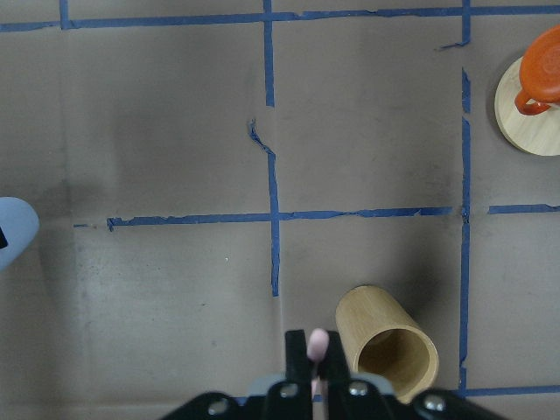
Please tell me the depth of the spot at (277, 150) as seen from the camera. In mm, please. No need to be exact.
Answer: 494 mm
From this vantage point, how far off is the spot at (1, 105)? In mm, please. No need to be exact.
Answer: 488 mm
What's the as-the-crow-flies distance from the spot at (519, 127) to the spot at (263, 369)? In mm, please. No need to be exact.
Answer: 434 mm
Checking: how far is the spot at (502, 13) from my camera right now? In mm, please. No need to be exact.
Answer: 479 mm
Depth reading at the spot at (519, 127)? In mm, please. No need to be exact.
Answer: 481 mm
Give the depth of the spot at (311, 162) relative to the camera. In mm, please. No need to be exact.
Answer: 496 mm
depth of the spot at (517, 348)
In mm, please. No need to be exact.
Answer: 520 mm
